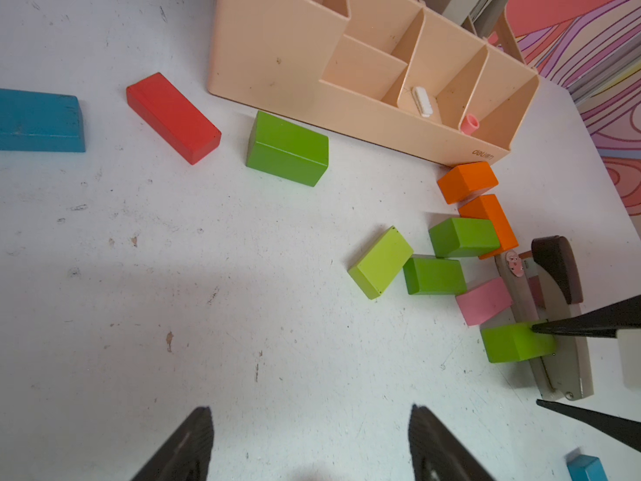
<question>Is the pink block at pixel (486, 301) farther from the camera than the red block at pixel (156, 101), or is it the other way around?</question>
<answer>pink block</answer>
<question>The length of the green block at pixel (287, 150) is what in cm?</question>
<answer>6.1</answer>
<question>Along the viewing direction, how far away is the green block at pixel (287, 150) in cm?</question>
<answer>21.9</answer>
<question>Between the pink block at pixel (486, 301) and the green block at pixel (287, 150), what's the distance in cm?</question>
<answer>22.5</answer>
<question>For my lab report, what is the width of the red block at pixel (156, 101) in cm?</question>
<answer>3.1</answer>
